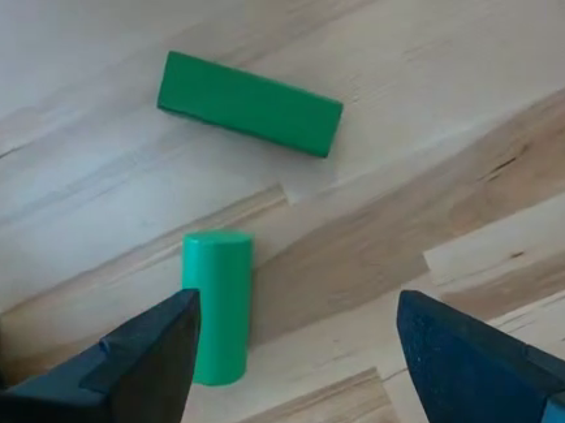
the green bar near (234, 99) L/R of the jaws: Left
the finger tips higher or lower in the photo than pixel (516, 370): Higher
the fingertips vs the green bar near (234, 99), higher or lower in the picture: Lower
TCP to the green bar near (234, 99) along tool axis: 8.5 cm
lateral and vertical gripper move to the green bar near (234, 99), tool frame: Left by 2.4 cm / up by 5.0 cm
